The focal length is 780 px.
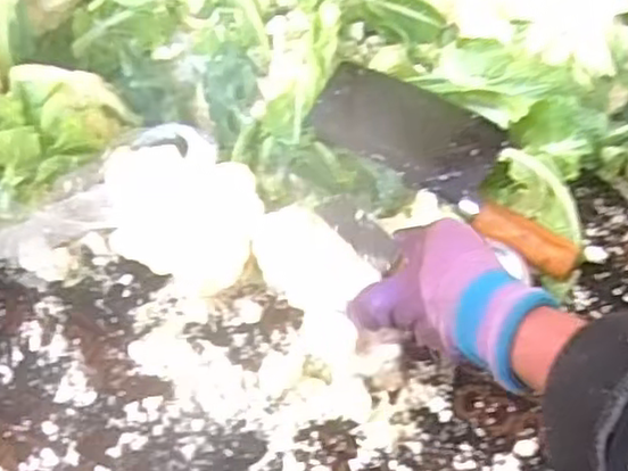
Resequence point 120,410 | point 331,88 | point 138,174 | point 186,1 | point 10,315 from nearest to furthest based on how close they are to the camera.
point 120,410, point 10,315, point 138,174, point 331,88, point 186,1

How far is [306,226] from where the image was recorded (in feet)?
2.035

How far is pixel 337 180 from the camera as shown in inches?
25.83

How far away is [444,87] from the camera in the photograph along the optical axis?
709 mm

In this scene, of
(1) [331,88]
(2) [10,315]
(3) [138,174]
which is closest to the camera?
(2) [10,315]

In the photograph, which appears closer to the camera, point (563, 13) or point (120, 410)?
point (120, 410)

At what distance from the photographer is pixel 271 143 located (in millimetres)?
696

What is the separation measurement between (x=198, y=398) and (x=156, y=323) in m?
0.078

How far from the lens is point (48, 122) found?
2.113 feet

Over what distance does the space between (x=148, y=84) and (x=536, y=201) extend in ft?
1.255

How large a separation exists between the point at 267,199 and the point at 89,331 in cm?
18.7

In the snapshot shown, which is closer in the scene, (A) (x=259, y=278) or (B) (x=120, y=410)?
(B) (x=120, y=410)

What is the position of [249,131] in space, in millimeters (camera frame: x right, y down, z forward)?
(-60, -97, 722)

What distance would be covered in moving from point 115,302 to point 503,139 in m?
0.356

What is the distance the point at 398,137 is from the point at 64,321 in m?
0.325

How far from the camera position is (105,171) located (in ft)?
2.185

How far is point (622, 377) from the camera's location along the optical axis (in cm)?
36.4

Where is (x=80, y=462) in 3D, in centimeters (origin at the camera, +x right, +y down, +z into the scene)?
(-15.6, 15.2, 52.1)

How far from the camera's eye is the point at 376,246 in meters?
0.515

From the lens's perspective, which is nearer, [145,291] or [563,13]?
[145,291]

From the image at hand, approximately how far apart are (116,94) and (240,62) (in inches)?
4.83

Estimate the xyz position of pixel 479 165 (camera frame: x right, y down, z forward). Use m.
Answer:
(0.142, -0.060, 0.667)

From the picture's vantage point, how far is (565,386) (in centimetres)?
38.1
